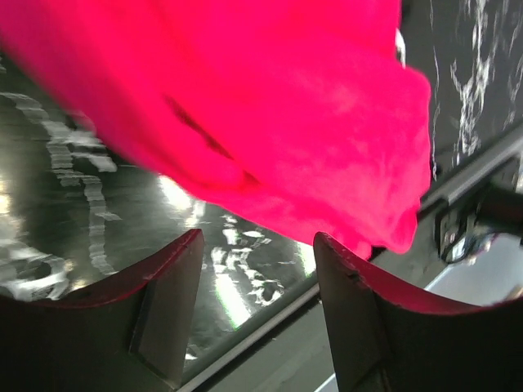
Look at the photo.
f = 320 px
<question>The pink cloth at (307,143) — how far ahead of the fingertips along the approach axis in m?</question>
<answer>0.099 m</answer>
<question>How far is the pink cloth at (307,143) laterally from where the fingertips are in m?</question>
<answer>right: 0.034 m</answer>
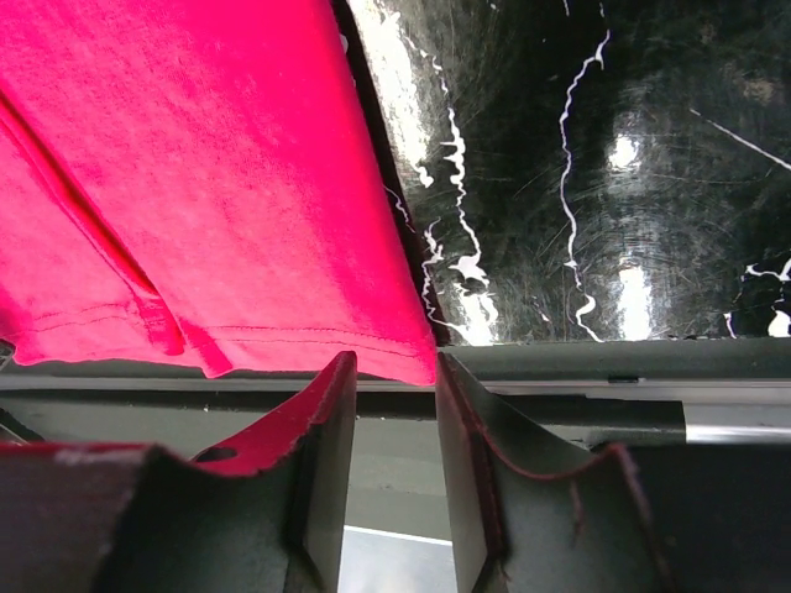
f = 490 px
<question>The magenta cloth at (195,216) — how far ahead of the fingertips along the approach axis in m?</question>
<answer>0.042 m</answer>
<question>How far is the magenta cloth at (195,216) laterally from where the fingertips are in m?</question>
<answer>left: 0.065 m</answer>
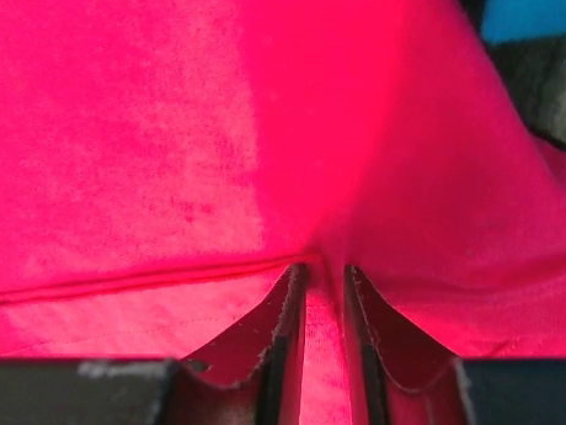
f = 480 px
<question>The magenta cloth at (185,104) — how far ahead of the fingertips along the approach axis in m?</question>
<answer>0.028 m</answer>
<question>How far is the magenta cloth at (185,104) laterally from where the fingertips are in m?</question>
<answer>left: 0.038 m</answer>
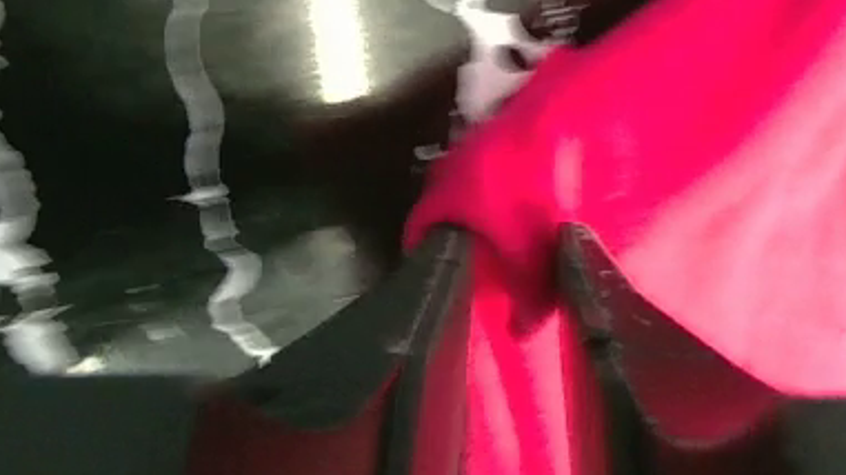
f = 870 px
<question>The magenta cloth at (782,147) — how far ahead of the fingertips along the approach axis in m?</question>
<answer>0.035 m</answer>
<question>How far is the magenta cloth at (782,147) laterally from where the fingertips are in m?</question>
<answer>right: 0.057 m</answer>
